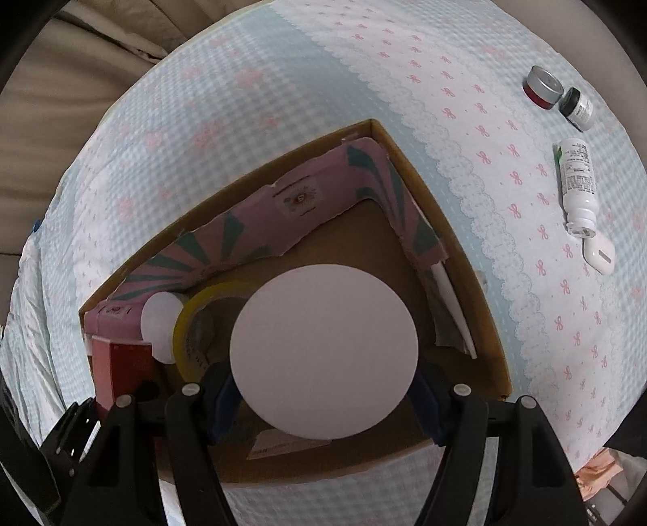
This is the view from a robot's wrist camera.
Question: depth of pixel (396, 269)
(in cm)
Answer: Somewhere near 19.7 cm.

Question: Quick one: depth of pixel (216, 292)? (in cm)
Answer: Looks like 16.7 cm.

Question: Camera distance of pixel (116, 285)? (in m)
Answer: About 0.152 m.

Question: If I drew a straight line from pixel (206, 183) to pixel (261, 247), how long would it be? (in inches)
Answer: roughly 4.6 in

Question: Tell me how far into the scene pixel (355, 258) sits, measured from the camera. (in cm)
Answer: It's 20.4 cm away.

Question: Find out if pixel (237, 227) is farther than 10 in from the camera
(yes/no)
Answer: no

